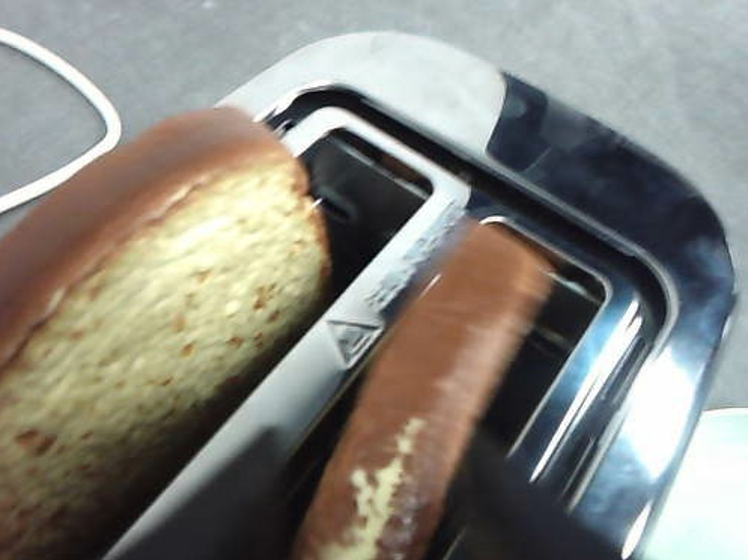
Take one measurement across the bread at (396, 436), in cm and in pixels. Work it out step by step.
Real span ≈ 1.9 cm
Endpoints: (349, 415), (459, 464)
Span in pixels = √((459 − 349)² + (464 − 415)²) = 120 px
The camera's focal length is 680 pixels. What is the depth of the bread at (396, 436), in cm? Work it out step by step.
Depth = focal length × real span ÷ span in pixels = 680 × 1.9 ÷ 120 = 10.8 cm
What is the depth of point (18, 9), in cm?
48.5
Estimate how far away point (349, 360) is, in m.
0.161
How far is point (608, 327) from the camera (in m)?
0.168
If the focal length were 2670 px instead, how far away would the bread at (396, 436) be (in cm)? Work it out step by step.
Depth = focal length × real span ÷ span in pixels = 2670 × 1.9 ÷ 120 = 42.3 cm
